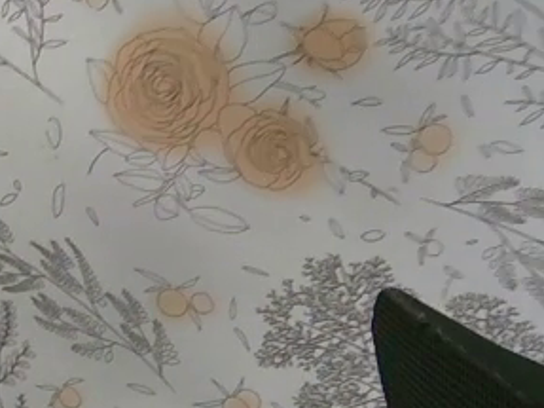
**Would pixel column 48, row 241 be more than 0.4m from the camera in this shot? Answer yes or no.**
No.

**how far pixel column 507, row 109 from pixel column 300, row 76
[metres]**
0.065

**is pixel column 300, row 76 further away than 0.59m from cam
Answer yes or no.**
No.

**Estimate the distance between the camera and pixel column 507, row 109. [metres]**
0.244

